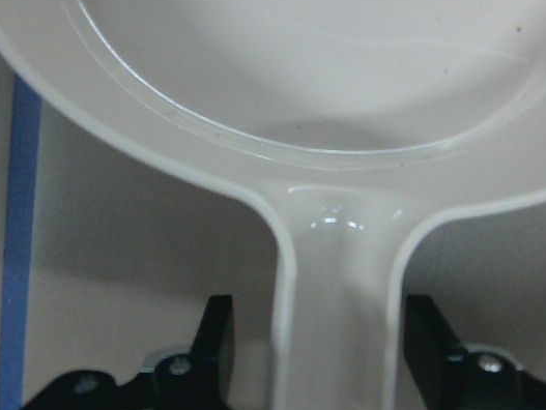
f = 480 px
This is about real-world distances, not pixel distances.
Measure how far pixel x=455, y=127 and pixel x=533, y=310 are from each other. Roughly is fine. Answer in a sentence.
They're about 8 cm apart.
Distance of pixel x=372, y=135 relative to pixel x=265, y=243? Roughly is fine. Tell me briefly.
Around 6 cm, point to point.
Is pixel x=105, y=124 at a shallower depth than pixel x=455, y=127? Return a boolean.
true
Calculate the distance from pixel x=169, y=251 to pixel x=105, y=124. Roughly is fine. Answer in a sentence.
I get 5 cm.
